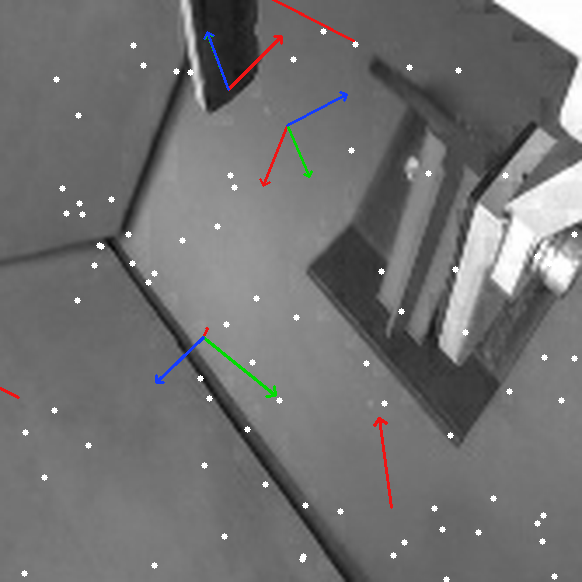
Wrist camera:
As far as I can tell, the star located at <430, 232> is 26.8 cm from the camera.
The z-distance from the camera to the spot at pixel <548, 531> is 30.8 cm.
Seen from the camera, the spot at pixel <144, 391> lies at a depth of 42.4 cm.
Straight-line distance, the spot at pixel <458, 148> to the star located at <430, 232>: 3.6 cm.
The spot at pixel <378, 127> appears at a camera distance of 34.8 cm.
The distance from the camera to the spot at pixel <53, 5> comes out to 39.7 cm.
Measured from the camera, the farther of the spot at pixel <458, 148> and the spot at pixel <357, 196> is the spot at pixel <357, 196>.
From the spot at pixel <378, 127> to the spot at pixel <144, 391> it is 23.1 cm.
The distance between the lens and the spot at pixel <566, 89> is 29.1 cm.
